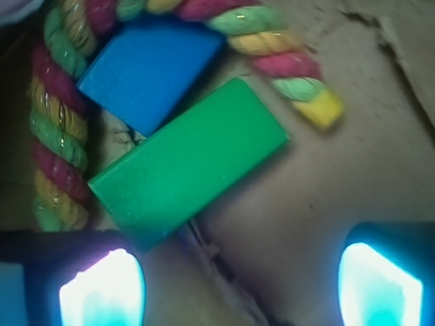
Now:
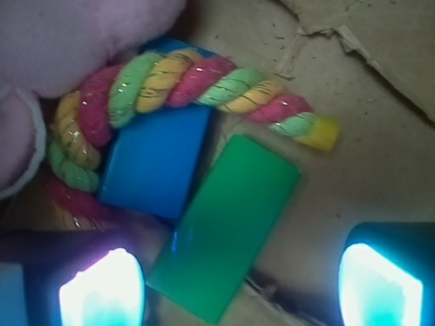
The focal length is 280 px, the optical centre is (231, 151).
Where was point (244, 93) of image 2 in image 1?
[261, 32]
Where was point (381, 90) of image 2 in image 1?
[401, 98]
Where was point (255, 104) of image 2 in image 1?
[267, 48]
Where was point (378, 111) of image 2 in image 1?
[391, 118]
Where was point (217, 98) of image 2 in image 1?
[232, 23]
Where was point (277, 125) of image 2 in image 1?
[282, 82]
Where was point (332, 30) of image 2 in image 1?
[373, 18]
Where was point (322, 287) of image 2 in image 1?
[267, 274]
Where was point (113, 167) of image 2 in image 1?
[103, 57]
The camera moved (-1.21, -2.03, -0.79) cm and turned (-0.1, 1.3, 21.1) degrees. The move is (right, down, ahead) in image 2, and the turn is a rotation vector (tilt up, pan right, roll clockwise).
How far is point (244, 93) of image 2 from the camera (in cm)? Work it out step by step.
Same point in image 1: (261, 32)
Lens distortion: small
Corrected for the turn = (261, 32) rotated by (0.1, -1.3, -21.1) degrees = (210, 30)
Shift in y = 30 - 93 = -63 px
Pixels from centre = 30 - 151 = -121 px
Depth = (focal length * move down - pixels from centre * move ahead) / shift = (280 * (-2.03) - (-121) * (-0.79)) / (-63) = (-568.4 - 95.59) / (-63) = -663.99 / (-63) = 10.5 cm
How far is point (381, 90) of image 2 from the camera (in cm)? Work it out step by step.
Same point in image 1: (401, 98)
Lens distortion: too large to triangulate
Depth: about 13.2 cm
